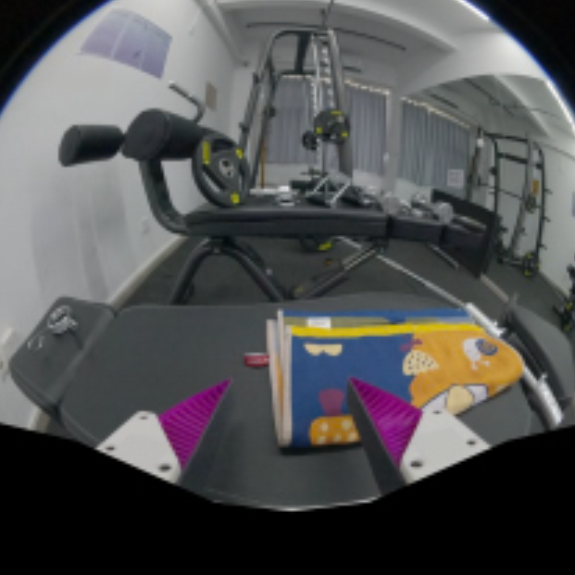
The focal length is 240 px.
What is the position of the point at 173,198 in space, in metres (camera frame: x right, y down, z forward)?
(-0.982, -0.767, 1.832)

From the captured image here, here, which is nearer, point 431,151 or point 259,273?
point 259,273

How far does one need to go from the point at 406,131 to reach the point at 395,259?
3516mm

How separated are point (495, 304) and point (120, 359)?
2315mm

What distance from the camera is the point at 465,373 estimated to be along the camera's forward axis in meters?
0.235

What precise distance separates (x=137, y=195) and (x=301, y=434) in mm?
1648

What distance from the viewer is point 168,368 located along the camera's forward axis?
25.6cm

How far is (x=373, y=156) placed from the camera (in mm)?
3972

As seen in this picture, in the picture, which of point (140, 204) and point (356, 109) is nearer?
point (140, 204)

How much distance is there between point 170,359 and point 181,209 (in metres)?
2.110

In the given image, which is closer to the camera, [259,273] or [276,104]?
[259,273]

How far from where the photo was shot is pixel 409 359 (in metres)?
0.267

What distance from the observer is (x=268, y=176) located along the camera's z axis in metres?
4.182

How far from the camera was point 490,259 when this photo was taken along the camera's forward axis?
1774 mm

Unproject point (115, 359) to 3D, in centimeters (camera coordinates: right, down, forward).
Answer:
(-23.0, 9.5, 25.2)

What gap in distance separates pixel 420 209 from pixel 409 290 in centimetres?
86.7

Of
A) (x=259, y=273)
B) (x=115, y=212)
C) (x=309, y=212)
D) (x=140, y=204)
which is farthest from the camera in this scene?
(x=140, y=204)

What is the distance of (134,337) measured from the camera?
0.292 metres

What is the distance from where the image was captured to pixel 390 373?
24.9 centimetres

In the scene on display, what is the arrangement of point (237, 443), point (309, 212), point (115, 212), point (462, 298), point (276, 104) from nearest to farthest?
1. point (237, 443)
2. point (309, 212)
3. point (115, 212)
4. point (462, 298)
5. point (276, 104)

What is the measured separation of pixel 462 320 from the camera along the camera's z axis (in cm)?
34.0

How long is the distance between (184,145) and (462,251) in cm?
269.9

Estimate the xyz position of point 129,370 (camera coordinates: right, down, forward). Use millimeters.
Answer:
(-198, 102, 241)
